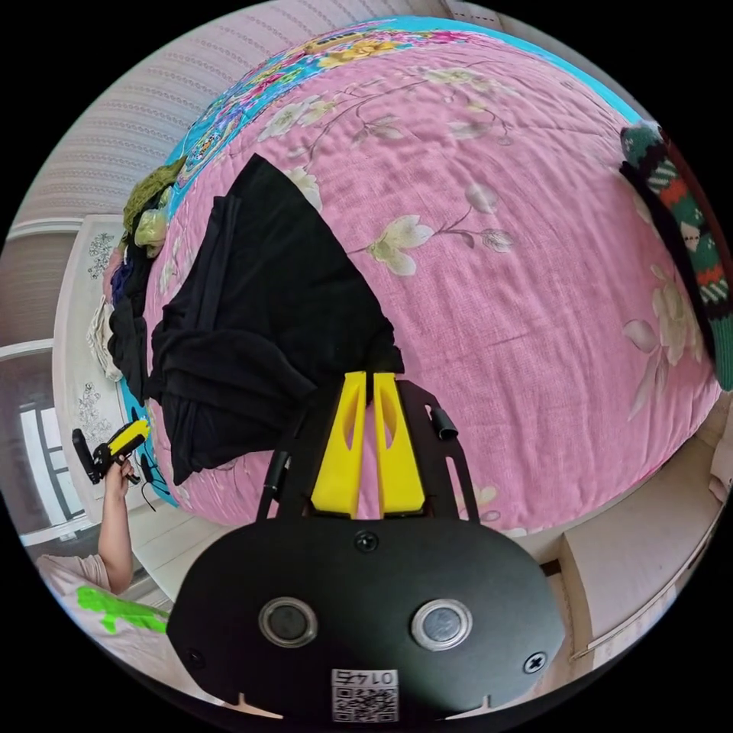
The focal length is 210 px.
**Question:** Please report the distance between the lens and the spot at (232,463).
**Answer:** 14.0 inches

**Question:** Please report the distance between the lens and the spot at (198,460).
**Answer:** 14.0 inches

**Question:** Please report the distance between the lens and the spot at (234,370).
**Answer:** 12.6 inches

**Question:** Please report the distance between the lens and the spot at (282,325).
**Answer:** 10.7 inches

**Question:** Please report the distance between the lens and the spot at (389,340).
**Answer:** 7.9 inches

